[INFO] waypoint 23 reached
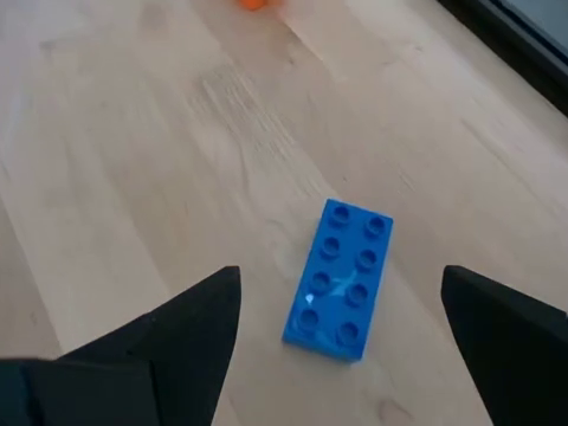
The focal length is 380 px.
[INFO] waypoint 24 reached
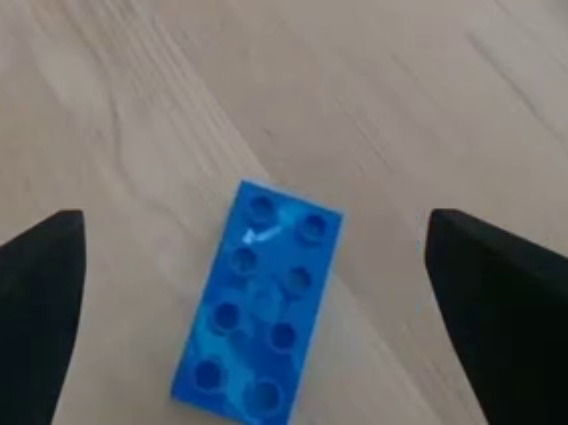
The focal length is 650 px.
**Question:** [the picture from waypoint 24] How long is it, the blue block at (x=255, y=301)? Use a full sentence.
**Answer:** Judging from the image, the blue block at (x=255, y=301) is about 6 centimetres long.

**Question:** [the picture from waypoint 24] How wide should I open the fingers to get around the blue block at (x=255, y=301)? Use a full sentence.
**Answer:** In reality, the blue block at (x=255, y=301) is 3 centimetres wide.

